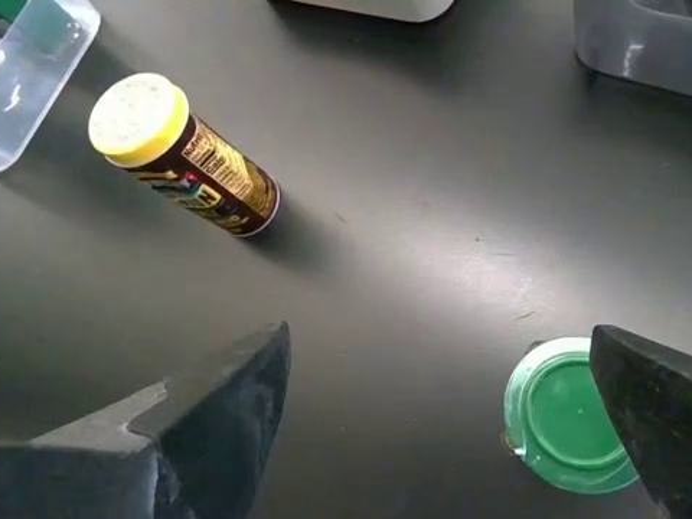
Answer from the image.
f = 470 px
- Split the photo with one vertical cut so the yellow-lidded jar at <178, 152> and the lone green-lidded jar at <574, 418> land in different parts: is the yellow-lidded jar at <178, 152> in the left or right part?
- Left
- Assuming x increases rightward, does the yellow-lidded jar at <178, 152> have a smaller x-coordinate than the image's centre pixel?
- Yes
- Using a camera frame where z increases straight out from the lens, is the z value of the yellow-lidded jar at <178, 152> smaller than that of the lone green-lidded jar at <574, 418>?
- No
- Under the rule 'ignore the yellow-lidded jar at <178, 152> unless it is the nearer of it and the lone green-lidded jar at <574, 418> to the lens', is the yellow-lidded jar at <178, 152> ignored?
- Yes
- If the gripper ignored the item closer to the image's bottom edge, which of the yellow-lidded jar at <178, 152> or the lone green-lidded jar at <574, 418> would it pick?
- The yellow-lidded jar
